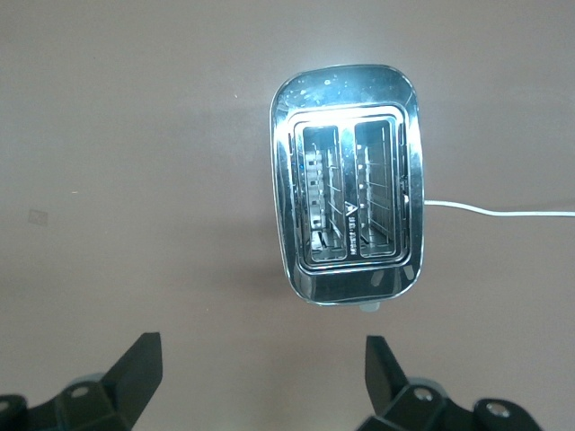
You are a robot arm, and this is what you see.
Estimate the camera's range to point 227,268.

562 millimeters

Give the depth of point 470,104 relative to the camera.

523 millimeters

Measure how far point 72,108 and point 227,268 are from each other.

340 millimeters

What's the z-distance of point 199,33 from the camera?

506 millimeters

Report the depth value at point 72,108.

521 millimeters

What's the depth to point 452,110?

525 millimeters

